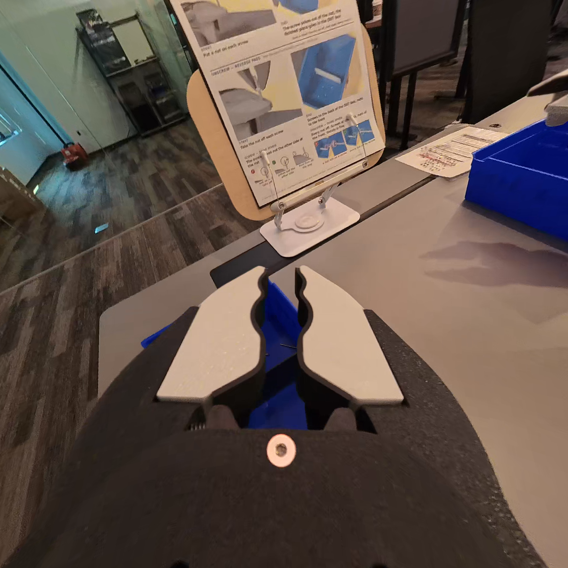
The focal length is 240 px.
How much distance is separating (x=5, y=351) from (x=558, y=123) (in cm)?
280.8

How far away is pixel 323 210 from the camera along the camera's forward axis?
634 mm

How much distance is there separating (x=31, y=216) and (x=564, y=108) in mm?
5470

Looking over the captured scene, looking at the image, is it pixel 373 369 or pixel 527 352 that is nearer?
pixel 373 369

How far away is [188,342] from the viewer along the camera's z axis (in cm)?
7.9

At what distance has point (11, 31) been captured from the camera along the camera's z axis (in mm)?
4072

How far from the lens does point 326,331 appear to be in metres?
0.085

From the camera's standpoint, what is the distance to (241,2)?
349 millimetres

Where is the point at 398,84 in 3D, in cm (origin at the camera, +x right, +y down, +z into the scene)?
(103.2, -180.4, 215.1)

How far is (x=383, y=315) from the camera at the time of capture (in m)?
0.402

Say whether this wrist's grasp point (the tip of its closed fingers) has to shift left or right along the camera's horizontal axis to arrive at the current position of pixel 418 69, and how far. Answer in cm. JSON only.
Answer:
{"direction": "right", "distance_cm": 46.6}

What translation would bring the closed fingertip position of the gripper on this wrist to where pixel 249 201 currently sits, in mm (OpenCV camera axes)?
(-62, -143, 289)

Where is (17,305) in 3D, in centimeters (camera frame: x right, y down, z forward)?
(-234.3, 18.6, 209.1)

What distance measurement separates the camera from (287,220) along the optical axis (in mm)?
638

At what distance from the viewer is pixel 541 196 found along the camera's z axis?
41.3 cm

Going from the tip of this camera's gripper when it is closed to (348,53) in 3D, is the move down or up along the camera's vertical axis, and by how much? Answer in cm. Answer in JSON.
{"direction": "up", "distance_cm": 39.0}

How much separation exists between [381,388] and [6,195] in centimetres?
559.5

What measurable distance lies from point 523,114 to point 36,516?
2.372 metres

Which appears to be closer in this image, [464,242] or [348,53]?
[348,53]

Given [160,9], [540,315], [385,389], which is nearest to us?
[385,389]

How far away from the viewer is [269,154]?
0.418 meters

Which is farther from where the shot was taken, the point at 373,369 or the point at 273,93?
the point at 273,93

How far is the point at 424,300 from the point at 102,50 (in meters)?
7.220

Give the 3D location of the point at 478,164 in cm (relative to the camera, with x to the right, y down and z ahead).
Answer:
(38.8, -23.9, 47.6)

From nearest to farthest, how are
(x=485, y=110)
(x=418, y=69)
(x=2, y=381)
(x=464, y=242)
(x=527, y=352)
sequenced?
(x=527, y=352) → (x=464, y=242) → (x=418, y=69) → (x=485, y=110) → (x=2, y=381)

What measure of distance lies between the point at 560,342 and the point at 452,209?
32.5 cm

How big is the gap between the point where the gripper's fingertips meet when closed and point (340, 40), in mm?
485
